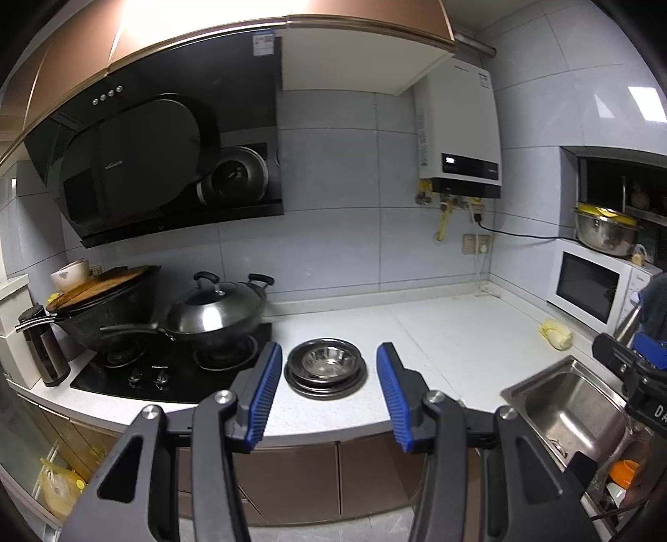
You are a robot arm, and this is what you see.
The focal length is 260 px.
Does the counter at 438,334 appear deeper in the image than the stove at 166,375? yes
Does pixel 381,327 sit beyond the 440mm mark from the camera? yes
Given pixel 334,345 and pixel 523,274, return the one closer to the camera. Depth-wise, of pixel 334,345 and pixel 523,274, the nearer is pixel 334,345.
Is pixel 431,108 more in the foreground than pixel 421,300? yes
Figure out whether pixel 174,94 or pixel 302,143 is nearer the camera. Comparing pixel 302,143 with pixel 174,94, the nearer to the camera is pixel 174,94.
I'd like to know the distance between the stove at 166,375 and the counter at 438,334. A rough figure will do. The distance of the stove at 166,375 from the counter at 438,334 is about 816mm.
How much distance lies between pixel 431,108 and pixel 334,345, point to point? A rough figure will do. Measured point to point, pixel 431,108 and pixel 334,345 are 804mm apart.
